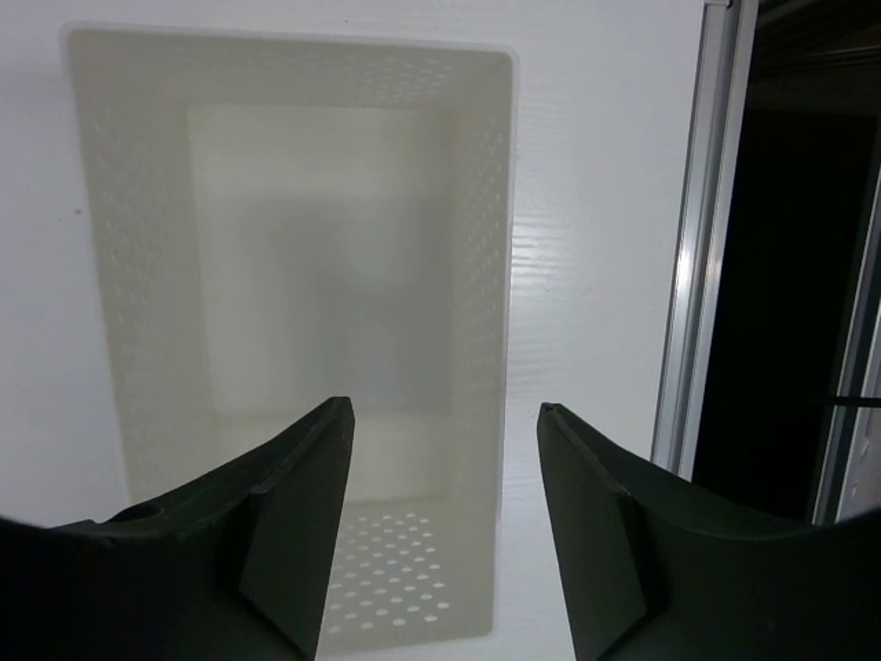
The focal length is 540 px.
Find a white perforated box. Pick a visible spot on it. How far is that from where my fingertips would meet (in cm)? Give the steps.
Where the fingertips would meet: at (440, 416), depth: about 14.9 cm
White perforated box: at (300, 196), depth: about 24.5 cm
Forward = object depth - fingertip depth = 24.5 - 14.9 = 9.6 cm
Right of the fingertips: about -6.5 cm
Down from the fingertips: about -8.5 cm
Total distance = sqrt(forward^2 + right^2 + down^2) = sqrt(9.6^2 + (-6.5)^2 + (-8.5)^2) = 14.4 cm
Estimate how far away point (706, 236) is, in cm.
28.5
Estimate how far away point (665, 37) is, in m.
0.257
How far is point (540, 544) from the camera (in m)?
0.309
